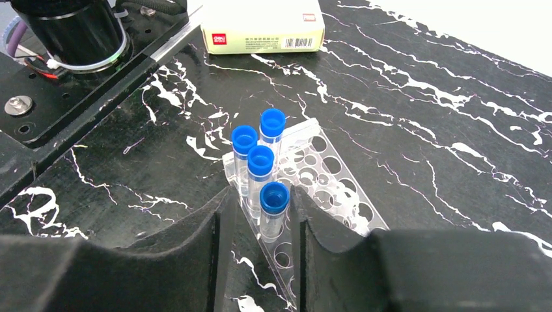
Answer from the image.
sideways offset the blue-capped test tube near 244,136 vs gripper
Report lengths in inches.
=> 0.3 inches left.
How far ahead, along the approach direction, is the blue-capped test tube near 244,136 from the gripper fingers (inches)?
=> Approximately 0.6 inches.
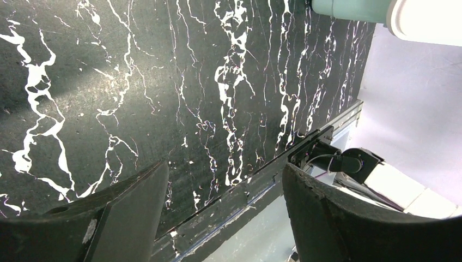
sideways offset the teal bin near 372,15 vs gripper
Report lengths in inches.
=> 7.8 inches right.
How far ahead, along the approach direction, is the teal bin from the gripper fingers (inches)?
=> Approximately 9.4 inches.
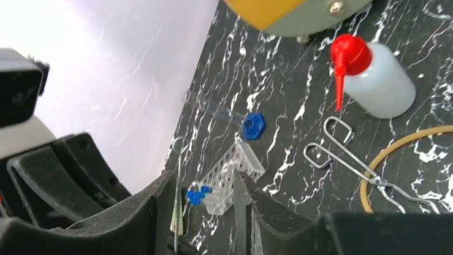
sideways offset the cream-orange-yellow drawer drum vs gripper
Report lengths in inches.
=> 4.5 inches right.
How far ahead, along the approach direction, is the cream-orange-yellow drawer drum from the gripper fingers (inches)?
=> Approximately 12.7 inches.
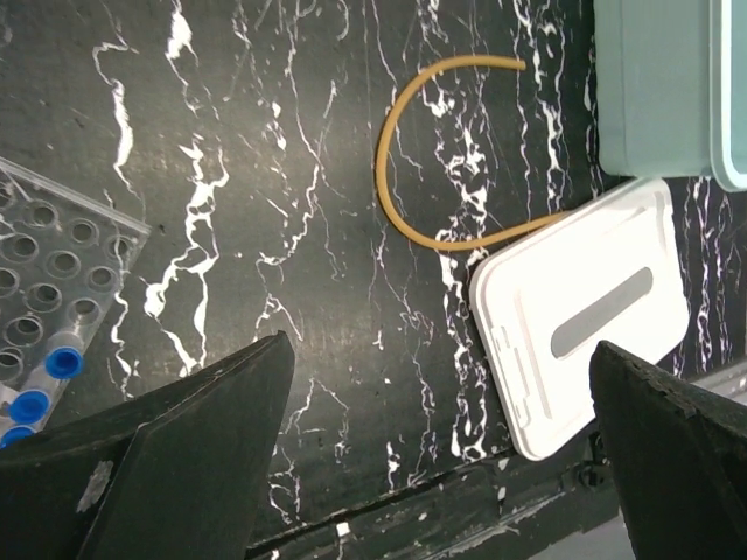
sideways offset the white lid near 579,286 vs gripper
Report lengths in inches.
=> 5.4 inches right.
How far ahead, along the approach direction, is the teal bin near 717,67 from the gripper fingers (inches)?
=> Approximately 11.7 inches.
